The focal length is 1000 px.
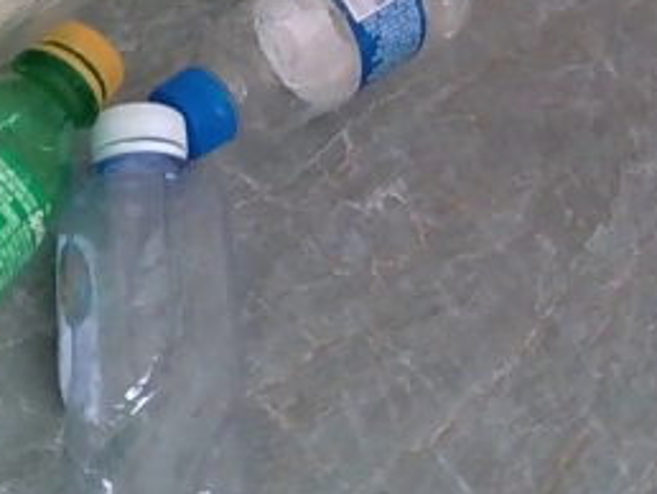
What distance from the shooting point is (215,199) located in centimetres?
34.4

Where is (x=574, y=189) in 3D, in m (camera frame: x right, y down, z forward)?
(0.122, -0.029, 0.494)

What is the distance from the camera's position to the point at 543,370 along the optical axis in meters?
0.446

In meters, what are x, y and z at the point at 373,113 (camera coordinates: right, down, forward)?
(0.020, -0.059, 0.439)

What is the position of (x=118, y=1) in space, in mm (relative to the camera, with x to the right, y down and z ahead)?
(-82, -96, 387)

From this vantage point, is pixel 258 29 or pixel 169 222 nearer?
pixel 169 222

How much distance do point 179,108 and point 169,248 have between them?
0.187 ft

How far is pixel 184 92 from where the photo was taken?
0.351 meters

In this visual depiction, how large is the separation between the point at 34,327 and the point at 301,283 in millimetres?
105

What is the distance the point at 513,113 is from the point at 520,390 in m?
0.138

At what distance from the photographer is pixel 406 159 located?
441 mm

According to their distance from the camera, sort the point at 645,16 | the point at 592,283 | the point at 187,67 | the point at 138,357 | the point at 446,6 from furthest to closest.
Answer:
the point at 645,16 → the point at 592,283 → the point at 446,6 → the point at 187,67 → the point at 138,357

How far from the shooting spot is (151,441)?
29.3 cm

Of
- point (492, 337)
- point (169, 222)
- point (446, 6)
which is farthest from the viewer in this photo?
point (492, 337)

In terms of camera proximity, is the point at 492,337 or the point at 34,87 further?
the point at 492,337

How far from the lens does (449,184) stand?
1.476ft

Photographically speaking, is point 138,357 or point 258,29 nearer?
point 138,357

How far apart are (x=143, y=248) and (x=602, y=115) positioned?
0.299 metres

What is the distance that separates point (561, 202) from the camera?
486 mm

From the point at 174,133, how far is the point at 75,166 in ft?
0.113

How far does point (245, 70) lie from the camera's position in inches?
14.85

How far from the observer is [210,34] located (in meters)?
0.391

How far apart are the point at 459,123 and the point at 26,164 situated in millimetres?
234
